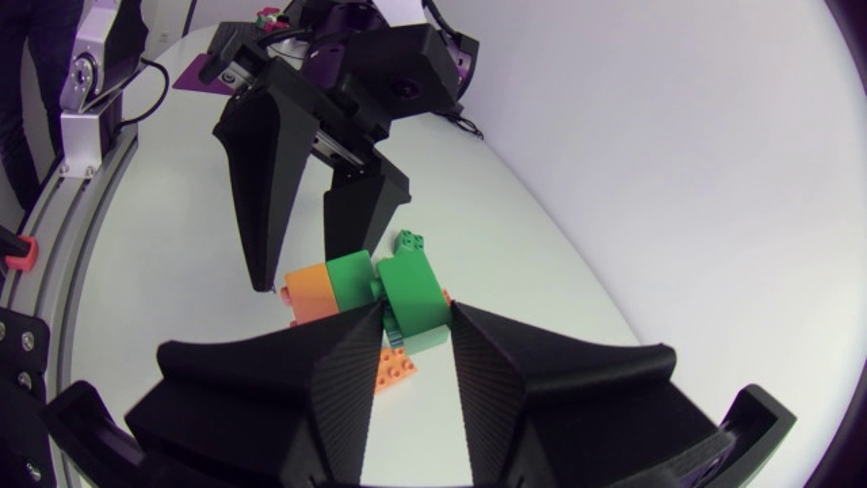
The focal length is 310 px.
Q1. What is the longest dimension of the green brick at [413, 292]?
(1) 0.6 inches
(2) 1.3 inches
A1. 2

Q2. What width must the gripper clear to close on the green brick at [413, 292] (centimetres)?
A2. 2.1 centimetres

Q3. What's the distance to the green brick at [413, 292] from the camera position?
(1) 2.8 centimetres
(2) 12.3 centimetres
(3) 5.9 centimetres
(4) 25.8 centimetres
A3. 2

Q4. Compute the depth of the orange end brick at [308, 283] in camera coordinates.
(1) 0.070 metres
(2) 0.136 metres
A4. 2

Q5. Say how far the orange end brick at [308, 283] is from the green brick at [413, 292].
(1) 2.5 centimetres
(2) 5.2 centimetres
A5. 2

